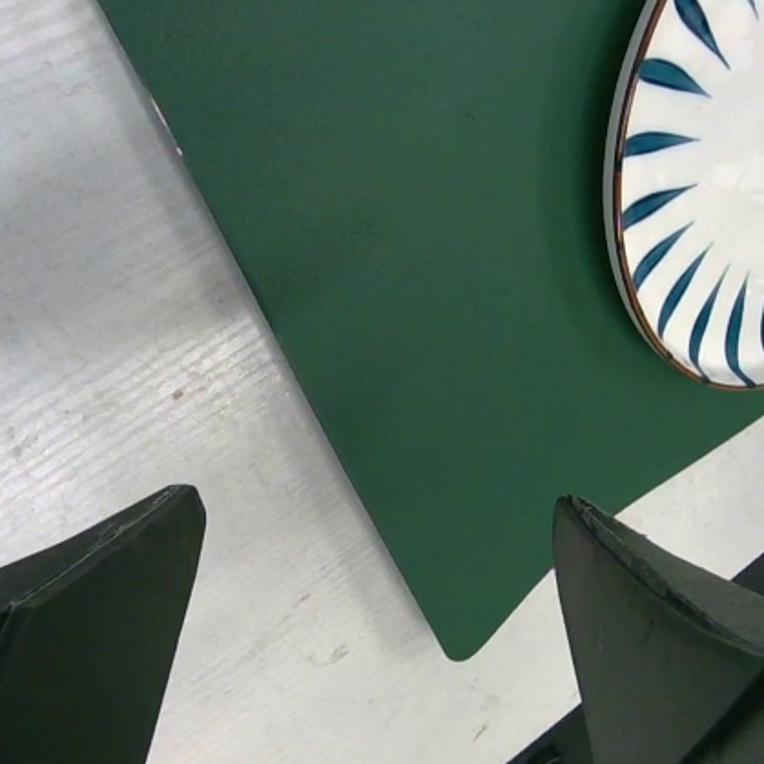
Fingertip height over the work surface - 0.094 meters
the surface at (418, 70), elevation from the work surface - 0.000 meters
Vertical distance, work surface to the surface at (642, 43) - 0.017 meters
